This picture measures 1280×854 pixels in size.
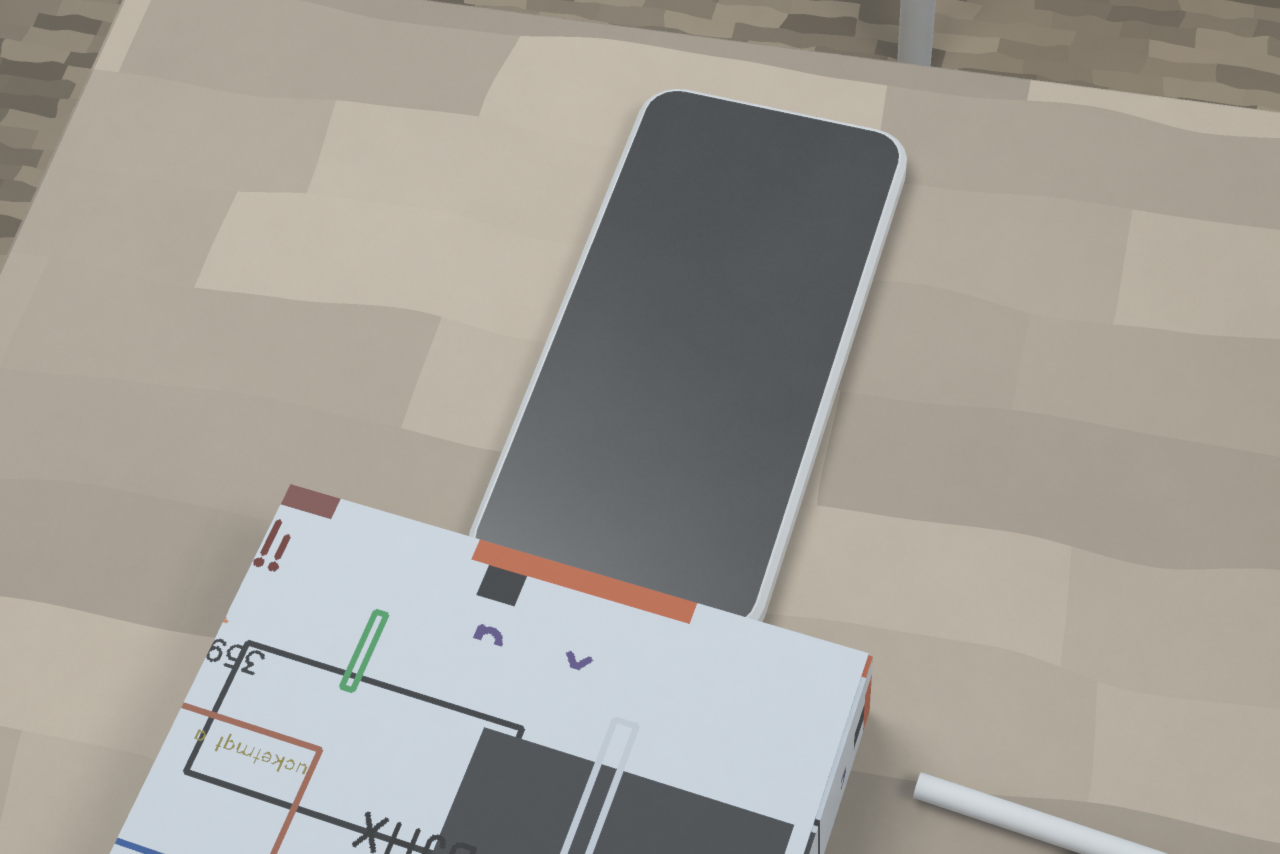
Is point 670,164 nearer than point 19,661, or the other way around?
point 19,661

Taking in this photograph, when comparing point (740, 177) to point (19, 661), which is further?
point (740, 177)

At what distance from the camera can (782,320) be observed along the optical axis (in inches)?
19.74

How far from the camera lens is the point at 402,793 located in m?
0.423

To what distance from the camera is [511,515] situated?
48.0 cm

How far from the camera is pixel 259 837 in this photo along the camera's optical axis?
42.1 cm

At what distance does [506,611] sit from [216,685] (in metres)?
0.064

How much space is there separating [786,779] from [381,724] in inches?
3.36

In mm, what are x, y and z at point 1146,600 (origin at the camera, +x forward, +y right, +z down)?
(467, 115, 39)

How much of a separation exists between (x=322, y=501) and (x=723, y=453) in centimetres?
9.4

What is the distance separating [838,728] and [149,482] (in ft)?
0.605

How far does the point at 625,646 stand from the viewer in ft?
1.430

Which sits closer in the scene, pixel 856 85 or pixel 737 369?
pixel 737 369

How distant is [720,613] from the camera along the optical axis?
0.438m

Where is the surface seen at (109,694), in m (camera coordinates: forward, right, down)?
(0.474, -0.122, 0.062)

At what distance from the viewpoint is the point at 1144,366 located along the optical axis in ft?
1.631

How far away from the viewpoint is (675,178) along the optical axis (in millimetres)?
525
